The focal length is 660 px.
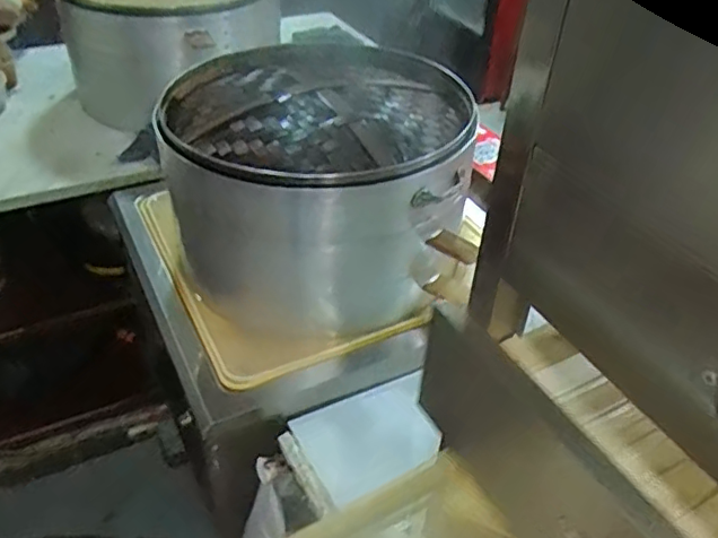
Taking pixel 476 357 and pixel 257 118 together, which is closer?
pixel 476 357

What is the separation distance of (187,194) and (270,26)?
0.723 metres

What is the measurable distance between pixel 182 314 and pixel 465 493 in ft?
2.310

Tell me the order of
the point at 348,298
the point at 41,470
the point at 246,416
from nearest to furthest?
the point at 246,416
the point at 348,298
the point at 41,470

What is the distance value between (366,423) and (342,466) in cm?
7.3

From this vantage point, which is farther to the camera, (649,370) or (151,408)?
(151,408)

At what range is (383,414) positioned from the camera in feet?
3.333

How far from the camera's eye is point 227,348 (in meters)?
1.113

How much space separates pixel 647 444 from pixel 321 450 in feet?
1.943

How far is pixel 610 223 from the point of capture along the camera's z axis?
38.5 cm

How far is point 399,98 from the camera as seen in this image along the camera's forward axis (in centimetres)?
109.8

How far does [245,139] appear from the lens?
100.1cm

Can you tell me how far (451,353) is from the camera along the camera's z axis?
1.543 feet

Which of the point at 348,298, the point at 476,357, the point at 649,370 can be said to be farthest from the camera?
the point at 348,298

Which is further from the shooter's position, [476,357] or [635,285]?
[476,357]

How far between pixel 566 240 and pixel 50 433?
167.9 cm

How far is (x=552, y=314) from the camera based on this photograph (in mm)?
441

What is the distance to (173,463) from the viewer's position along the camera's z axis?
1.820 m

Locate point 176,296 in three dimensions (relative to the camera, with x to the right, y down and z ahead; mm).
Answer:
(-314, 48, 1134)

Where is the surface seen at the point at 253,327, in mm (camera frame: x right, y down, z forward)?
(-178, 98, 1110)

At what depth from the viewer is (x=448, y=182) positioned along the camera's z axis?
3.148 feet

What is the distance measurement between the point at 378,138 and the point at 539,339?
20.63 inches

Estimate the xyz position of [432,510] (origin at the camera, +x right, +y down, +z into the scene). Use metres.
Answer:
(0.061, 0.199, 0.542)
